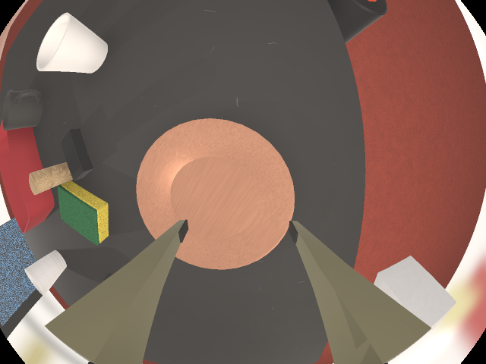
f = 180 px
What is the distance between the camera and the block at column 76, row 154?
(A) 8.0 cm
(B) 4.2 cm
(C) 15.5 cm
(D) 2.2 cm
(C)
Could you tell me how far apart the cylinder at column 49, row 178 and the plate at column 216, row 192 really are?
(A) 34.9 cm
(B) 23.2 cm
(B)
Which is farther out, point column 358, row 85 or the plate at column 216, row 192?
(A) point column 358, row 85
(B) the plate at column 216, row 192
(A)
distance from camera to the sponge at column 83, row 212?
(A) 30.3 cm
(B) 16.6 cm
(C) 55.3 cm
(B)
